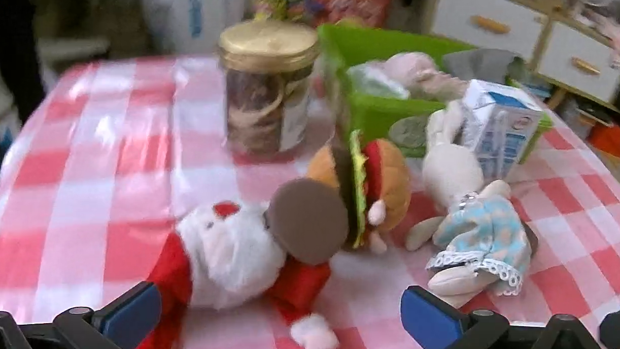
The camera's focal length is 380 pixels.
Input: Not the length, the width: how wide is the gold-lidded cookie jar? Round it. Tell me briefly.
Output: I'd put it at 3 in.
Input: Compare the milk carton at pixel [502, 116] with the Santa plush at pixel [226, 256]: which one is closer to the camera? Tell me briefly.
Output: Closer: the Santa plush
Input: how far between the gold-lidded cookie jar at pixel [268, 59] and the Santa plush at pixel [226, 256]
Round it. Tell me briefly.
Output: Around 6 in.
Input: How far away does the hamburger plush at pixel [370, 176] sit from the point where this was shot? Round it. Tell me briefly.
Output: 9 in from the camera.
